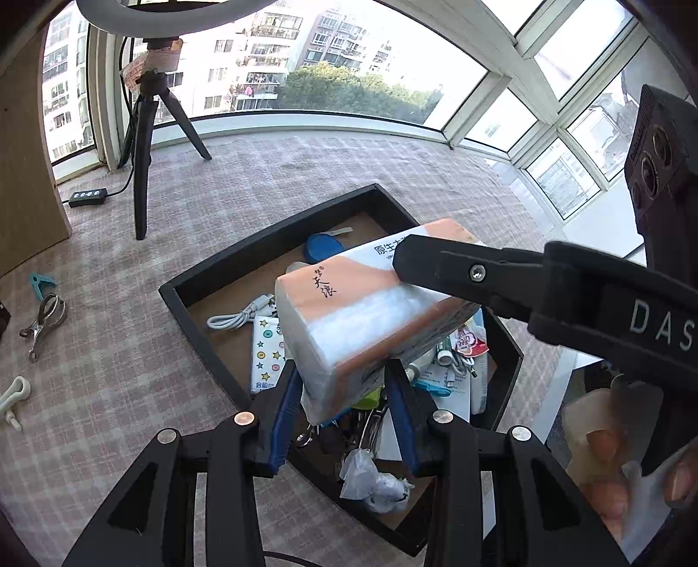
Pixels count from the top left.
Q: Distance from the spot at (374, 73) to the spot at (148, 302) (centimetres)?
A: 58.8 cm
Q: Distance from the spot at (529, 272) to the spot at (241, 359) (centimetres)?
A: 23.6 cm
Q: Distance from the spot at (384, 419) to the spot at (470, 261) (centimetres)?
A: 19.1 cm
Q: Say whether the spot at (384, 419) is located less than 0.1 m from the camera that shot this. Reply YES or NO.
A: NO
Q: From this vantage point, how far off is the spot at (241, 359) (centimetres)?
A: 23.3 cm
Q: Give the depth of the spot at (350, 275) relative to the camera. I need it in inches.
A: 3.9 in
